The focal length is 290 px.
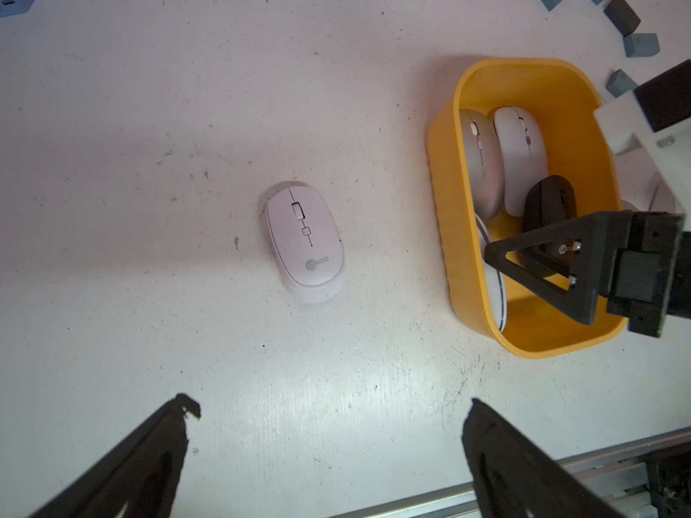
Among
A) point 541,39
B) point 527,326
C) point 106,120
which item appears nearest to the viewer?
point 106,120

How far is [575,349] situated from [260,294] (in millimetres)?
281

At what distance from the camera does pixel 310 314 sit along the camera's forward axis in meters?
0.268

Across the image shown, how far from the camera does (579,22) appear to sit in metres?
0.383

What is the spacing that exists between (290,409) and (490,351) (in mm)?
211

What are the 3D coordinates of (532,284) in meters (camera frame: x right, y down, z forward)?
(0.140, 0.018, 0.231)

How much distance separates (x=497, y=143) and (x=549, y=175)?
74 mm

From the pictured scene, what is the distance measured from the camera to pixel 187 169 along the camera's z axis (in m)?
0.245

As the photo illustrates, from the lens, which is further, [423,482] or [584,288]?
[423,482]

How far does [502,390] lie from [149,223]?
37.4cm

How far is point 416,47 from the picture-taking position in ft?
1.040

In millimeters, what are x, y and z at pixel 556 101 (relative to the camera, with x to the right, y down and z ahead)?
(212, -149, 308)

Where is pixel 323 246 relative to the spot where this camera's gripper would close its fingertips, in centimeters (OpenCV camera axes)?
(-1.2, -5.9, 15.0)

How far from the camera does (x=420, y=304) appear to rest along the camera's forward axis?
29.9 centimetres

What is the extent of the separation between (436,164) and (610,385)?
1.028 ft

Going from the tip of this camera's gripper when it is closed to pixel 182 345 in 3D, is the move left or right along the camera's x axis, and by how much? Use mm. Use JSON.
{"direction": "left", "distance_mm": 131}

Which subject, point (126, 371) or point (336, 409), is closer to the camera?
point (126, 371)

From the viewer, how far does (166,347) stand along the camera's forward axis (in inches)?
9.14

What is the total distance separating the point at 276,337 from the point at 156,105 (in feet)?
0.720

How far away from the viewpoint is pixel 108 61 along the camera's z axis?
232 mm

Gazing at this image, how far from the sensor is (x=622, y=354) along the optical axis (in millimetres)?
364

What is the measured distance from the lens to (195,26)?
255mm

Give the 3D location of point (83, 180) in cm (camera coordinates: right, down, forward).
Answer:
(-21.7, -6.1, 22.2)

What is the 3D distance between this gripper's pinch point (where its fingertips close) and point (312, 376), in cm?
17.8

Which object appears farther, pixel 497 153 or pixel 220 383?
pixel 497 153

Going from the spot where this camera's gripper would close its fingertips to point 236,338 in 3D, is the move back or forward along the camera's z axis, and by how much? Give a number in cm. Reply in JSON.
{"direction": "forward", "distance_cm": 15.3}

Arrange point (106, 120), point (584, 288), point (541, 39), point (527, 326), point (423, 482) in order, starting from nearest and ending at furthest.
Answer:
point (584, 288), point (106, 120), point (423, 482), point (527, 326), point (541, 39)
